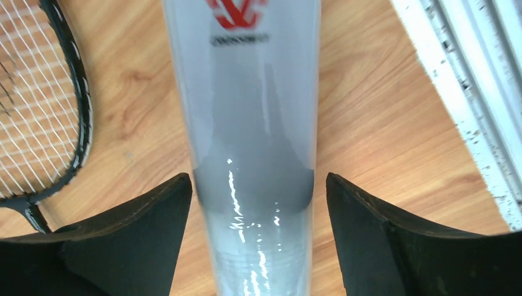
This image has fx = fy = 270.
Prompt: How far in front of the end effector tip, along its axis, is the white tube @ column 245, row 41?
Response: 0.014 meters

